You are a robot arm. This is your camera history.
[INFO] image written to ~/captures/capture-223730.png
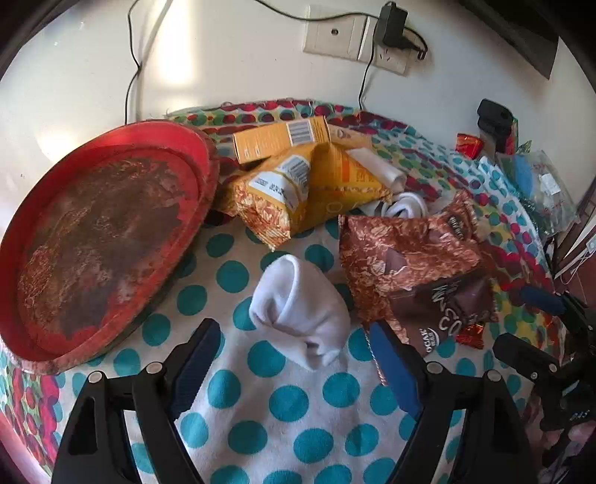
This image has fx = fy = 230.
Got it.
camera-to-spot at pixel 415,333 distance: 12 centimeters
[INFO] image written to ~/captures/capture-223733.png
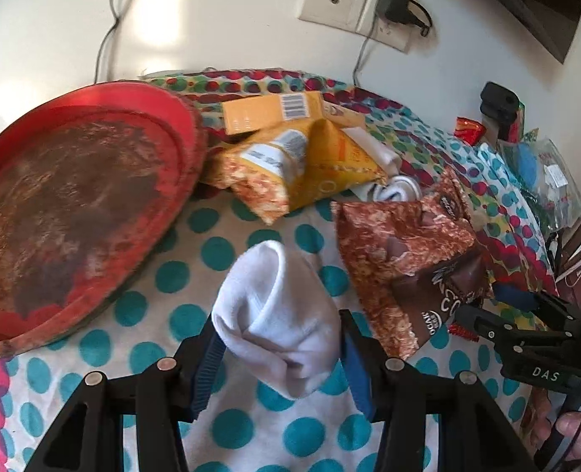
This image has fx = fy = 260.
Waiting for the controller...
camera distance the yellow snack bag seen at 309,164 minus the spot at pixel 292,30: -10 centimeters
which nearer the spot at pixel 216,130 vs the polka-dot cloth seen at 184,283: the polka-dot cloth seen at 184,283
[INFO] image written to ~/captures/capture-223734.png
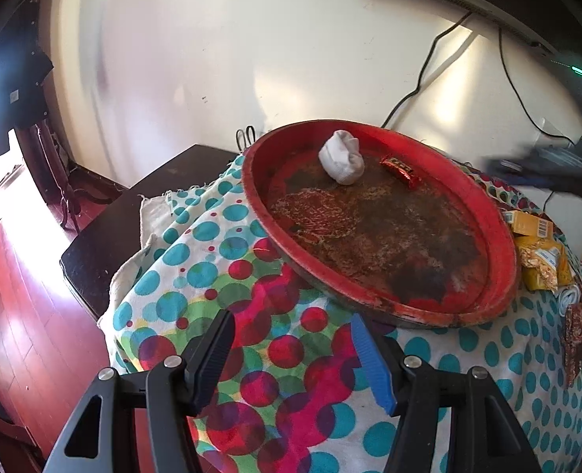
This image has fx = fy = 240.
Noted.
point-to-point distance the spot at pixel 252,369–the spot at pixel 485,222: 33 centimeters
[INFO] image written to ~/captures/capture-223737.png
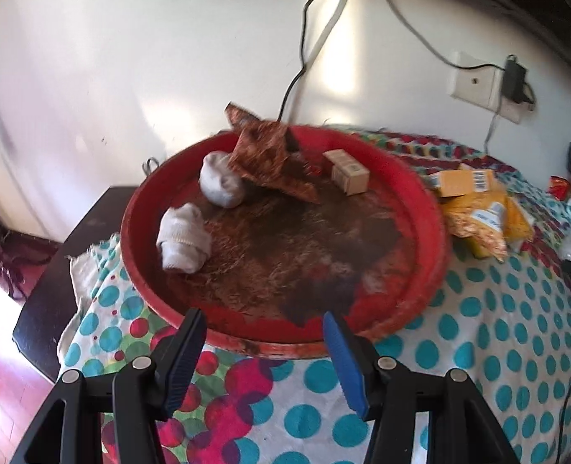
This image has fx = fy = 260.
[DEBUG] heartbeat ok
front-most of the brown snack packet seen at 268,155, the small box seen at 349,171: the brown snack packet
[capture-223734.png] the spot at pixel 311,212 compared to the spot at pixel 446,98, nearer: the spot at pixel 311,212
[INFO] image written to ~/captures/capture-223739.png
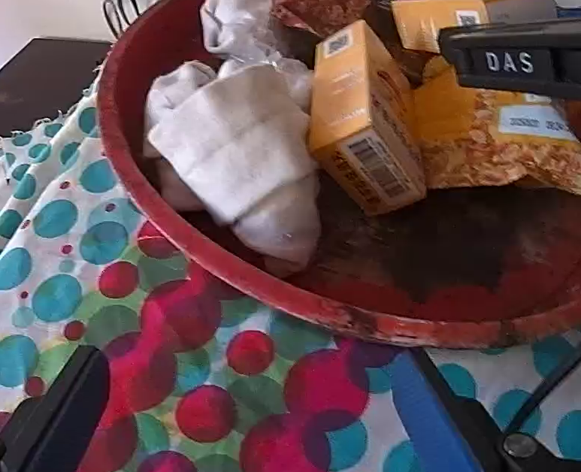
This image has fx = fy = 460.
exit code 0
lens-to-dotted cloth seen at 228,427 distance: 16 centimeters
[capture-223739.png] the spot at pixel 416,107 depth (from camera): 23 centimeters
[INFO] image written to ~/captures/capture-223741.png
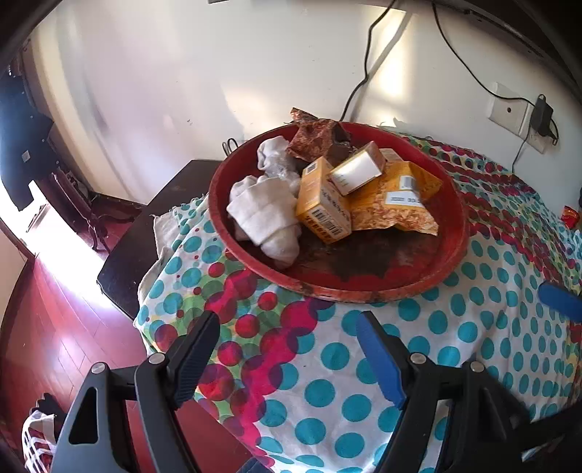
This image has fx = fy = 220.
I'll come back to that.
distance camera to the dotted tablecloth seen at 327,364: 17 centimeters
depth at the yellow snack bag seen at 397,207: 19 centimeters
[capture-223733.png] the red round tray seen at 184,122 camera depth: 21 centimeters
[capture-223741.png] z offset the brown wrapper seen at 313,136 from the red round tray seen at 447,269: 10 centimeters
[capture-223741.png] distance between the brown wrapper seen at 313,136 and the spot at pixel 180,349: 27 centimeters
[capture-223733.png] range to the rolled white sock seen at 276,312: 8 centimeters
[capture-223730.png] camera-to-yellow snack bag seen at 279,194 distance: 13 centimeters
